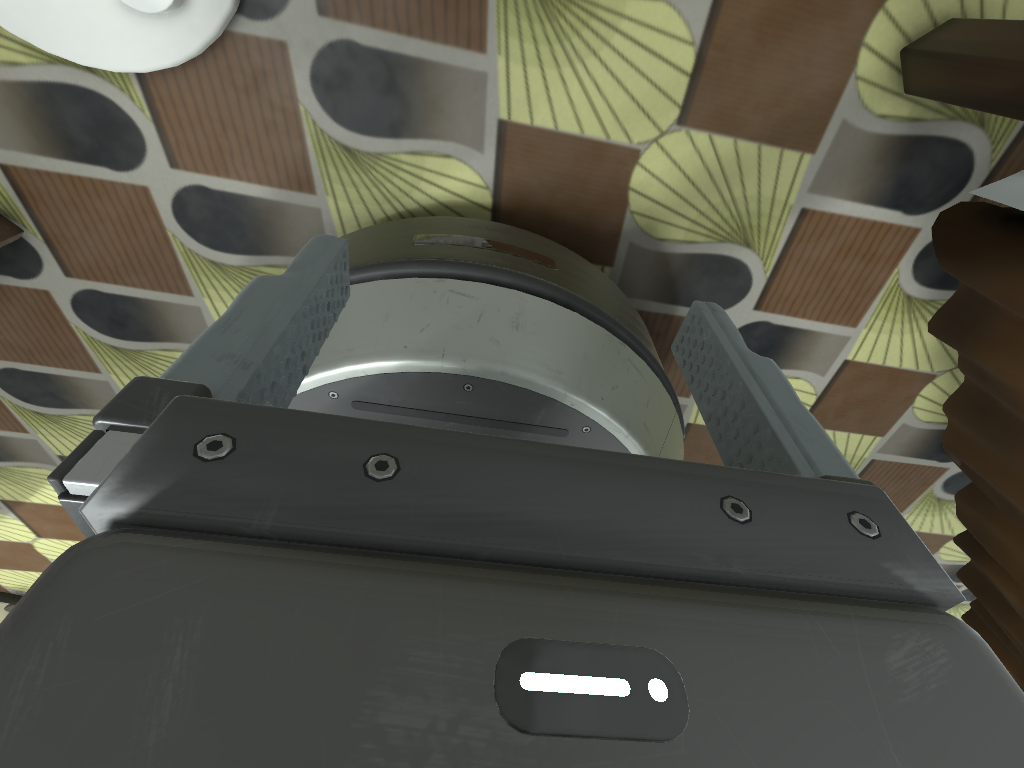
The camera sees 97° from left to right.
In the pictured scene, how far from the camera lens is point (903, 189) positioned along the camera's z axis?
51.4 centimetres

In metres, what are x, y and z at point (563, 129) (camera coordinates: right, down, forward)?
(0.054, -0.267, 0.476)

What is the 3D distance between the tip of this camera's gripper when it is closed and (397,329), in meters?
0.235

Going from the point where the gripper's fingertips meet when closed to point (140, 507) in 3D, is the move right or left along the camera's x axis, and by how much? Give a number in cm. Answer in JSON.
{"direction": "left", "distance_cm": 4.4}

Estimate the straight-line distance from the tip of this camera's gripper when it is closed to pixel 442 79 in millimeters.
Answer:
410

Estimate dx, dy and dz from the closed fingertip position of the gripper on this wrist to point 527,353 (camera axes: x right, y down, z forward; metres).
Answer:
(0.009, 0.004, 0.222)

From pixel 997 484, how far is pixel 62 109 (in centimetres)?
90.2

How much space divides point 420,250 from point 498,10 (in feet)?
0.757

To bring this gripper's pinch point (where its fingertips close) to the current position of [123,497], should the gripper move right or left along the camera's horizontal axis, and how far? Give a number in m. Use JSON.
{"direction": "left", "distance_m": 0.047}

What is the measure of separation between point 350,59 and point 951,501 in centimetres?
123.5

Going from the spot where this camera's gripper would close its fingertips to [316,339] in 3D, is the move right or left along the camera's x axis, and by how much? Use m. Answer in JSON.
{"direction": "left", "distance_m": 0.055}

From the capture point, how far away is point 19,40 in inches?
16.91

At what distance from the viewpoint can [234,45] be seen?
1.416ft

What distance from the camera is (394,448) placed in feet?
0.206

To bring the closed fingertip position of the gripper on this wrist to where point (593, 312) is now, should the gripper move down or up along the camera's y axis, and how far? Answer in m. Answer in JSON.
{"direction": "up", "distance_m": 0.036}

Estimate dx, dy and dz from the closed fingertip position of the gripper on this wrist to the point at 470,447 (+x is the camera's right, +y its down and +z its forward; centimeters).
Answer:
(-1.0, 3.8, -8.5)

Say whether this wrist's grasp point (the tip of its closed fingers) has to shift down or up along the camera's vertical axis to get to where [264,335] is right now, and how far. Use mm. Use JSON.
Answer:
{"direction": "down", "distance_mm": 18}

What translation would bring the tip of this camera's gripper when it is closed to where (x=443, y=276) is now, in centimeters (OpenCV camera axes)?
(-6.2, -6.3, 23.9)

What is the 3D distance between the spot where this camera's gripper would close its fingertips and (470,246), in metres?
0.292

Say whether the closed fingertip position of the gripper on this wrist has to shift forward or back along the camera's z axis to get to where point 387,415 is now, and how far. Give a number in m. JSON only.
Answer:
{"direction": "forward", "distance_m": 0.241}
